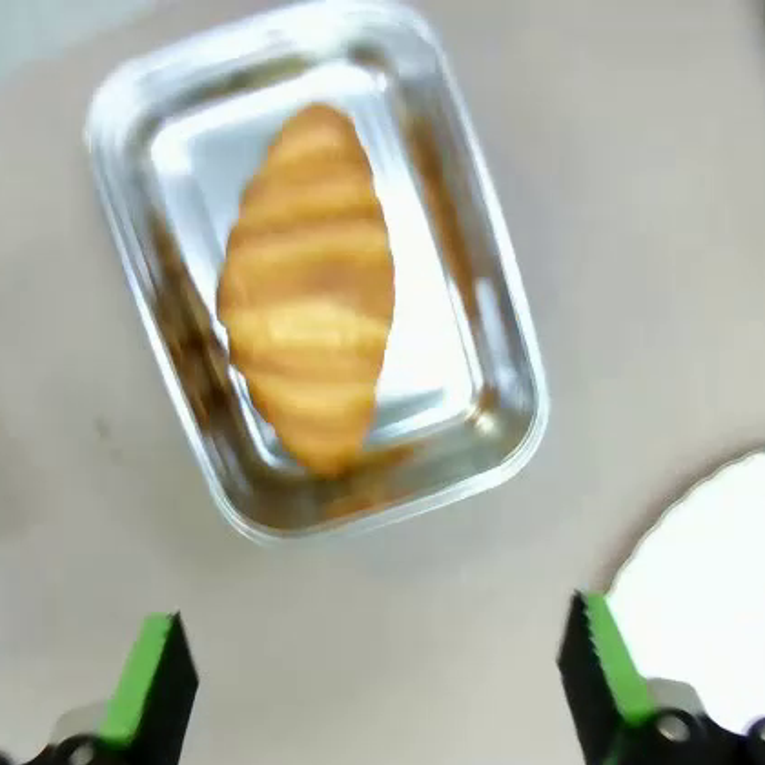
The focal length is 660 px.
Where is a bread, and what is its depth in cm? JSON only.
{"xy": [308, 277], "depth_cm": 22.6}
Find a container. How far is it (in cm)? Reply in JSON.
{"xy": [183, 122], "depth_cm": 24.1}
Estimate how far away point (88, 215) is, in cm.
25.7
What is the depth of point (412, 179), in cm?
25.8
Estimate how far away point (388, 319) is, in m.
0.239
